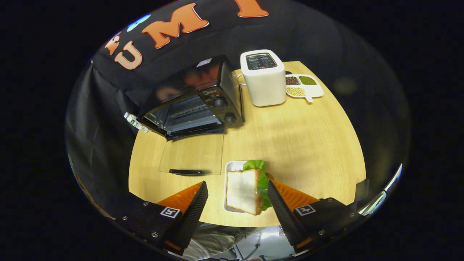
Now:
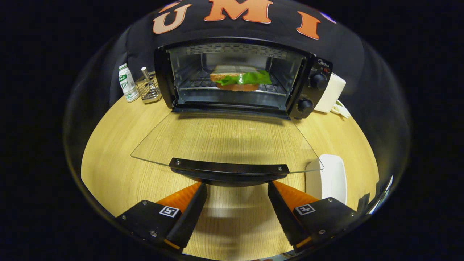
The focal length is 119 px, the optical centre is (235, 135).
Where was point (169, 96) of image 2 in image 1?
[160, 133]
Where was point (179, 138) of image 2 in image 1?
[177, 152]
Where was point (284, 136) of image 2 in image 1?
[227, 142]
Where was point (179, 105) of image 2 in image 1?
[169, 135]
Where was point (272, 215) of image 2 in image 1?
[215, 190]
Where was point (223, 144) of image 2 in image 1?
[194, 153]
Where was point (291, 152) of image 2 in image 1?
[229, 153]
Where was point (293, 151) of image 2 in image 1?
[230, 152]
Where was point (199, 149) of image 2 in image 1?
[185, 157]
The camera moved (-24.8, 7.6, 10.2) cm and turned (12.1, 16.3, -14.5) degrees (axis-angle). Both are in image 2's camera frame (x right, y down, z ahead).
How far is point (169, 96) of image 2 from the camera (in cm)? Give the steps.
Same point in image 1: (160, 133)
Lens distortion: too large to triangulate
Depth ≈ 21.4 cm
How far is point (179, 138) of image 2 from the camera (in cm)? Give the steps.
Same point in image 1: (177, 152)
Lens distortion: too large to triangulate
Depth ≈ 22.4 cm
